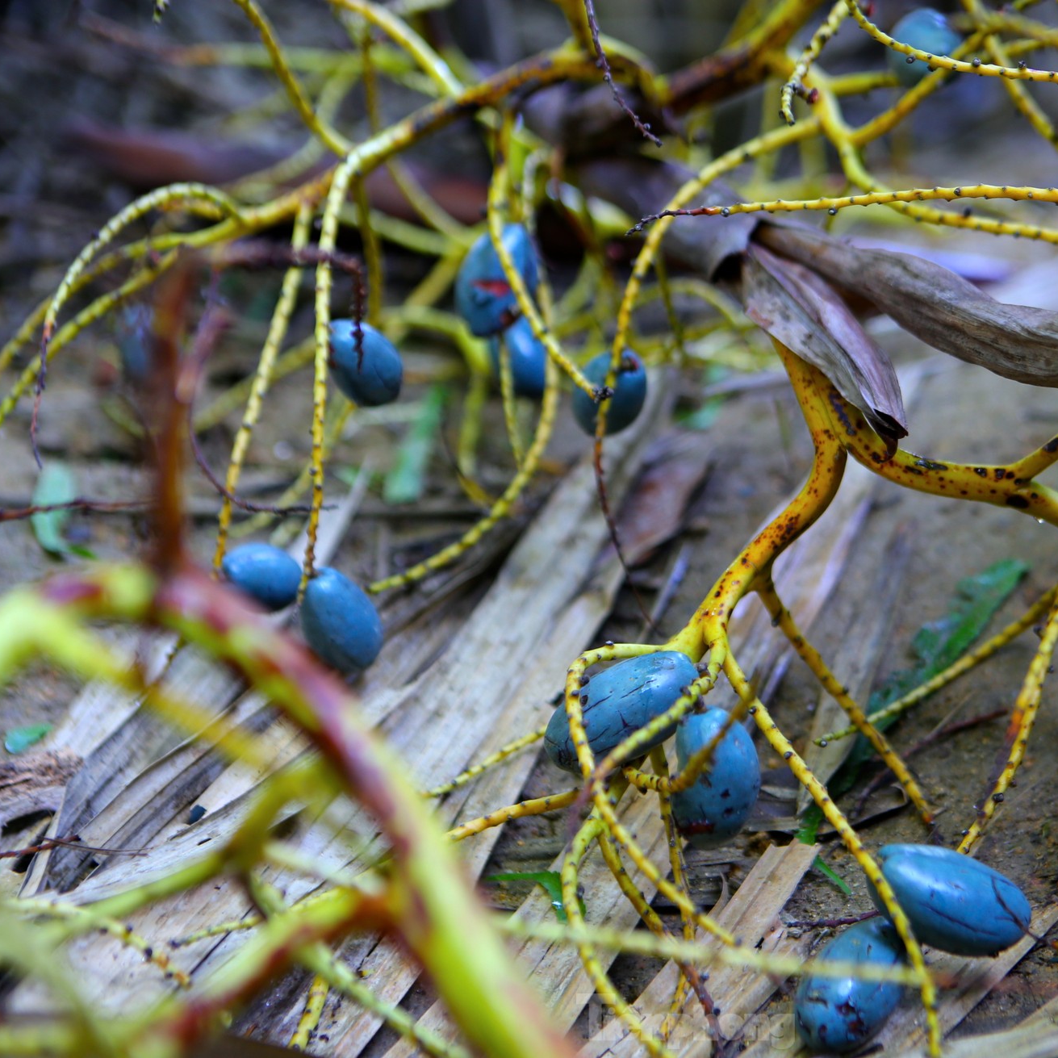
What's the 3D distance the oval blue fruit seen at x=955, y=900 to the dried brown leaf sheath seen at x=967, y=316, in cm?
The real-world distance between the oval blue fruit seen at x=955, y=900 and the dried brown leaf sheath seen at x=967, y=316 is approximately 11.3 cm.
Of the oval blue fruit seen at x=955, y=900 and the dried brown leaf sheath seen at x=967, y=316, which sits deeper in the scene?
Seen from the camera, of the oval blue fruit seen at x=955, y=900 and the dried brown leaf sheath seen at x=967, y=316 the further one is the dried brown leaf sheath.
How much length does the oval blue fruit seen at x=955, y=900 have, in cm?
At full length, the oval blue fruit seen at x=955, y=900 measures close to 2.6 cm.
